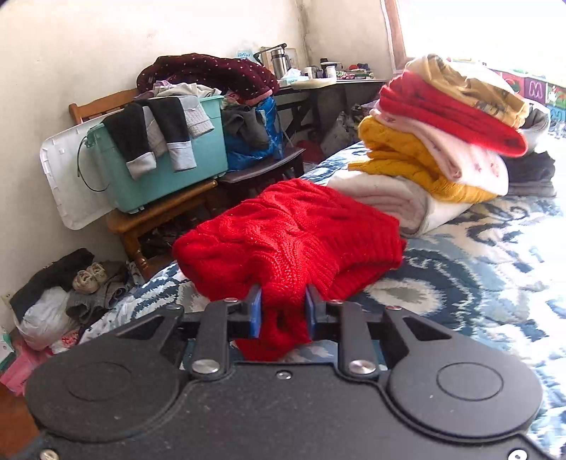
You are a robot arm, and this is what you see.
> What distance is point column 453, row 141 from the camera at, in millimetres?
228
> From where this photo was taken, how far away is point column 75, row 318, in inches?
25.7
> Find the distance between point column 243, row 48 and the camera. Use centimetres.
131.9
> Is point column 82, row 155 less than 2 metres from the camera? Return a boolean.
True
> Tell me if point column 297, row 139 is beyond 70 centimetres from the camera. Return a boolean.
True
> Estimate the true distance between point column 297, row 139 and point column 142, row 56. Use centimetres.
112.1
